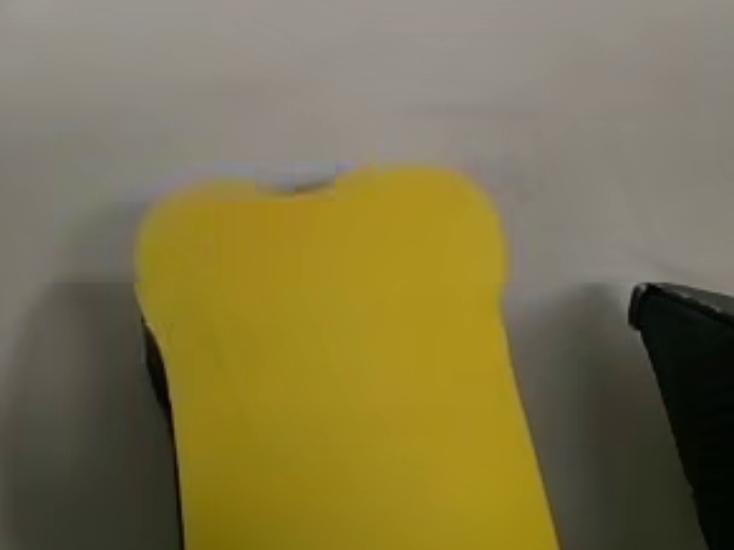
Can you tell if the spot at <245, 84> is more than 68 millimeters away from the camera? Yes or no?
yes
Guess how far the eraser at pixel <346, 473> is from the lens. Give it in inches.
approximately 3.6 inches
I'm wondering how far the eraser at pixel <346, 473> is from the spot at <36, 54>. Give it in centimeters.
approximately 6.4 centimeters
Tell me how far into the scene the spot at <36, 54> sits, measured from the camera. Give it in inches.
approximately 4.6 inches
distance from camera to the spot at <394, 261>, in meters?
approximately 0.100 meters
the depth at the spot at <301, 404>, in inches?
approximately 3.7 inches
